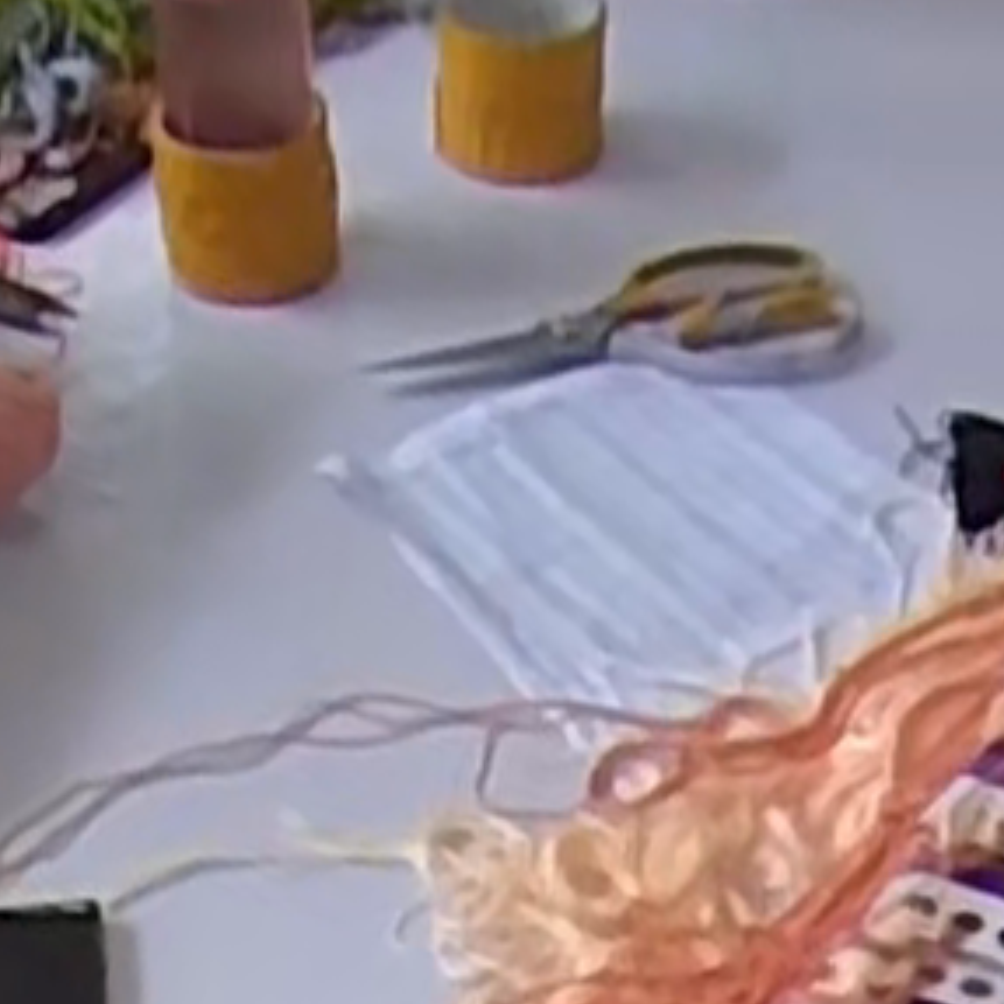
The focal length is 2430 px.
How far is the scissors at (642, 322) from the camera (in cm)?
117.7
